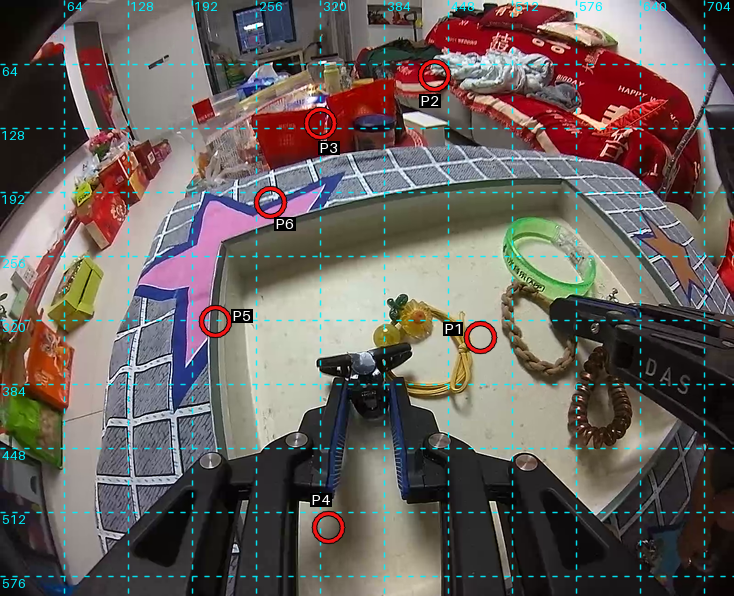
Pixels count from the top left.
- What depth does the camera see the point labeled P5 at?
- 12.8 centimeters
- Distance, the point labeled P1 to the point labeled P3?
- 52.5 centimeters
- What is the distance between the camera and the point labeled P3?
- 46.2 centimeters
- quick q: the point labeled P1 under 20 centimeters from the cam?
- Yes
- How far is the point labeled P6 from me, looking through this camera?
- 24.4 centimeters
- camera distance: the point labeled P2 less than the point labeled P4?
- No
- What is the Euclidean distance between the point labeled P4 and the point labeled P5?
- 11.3 centimeters
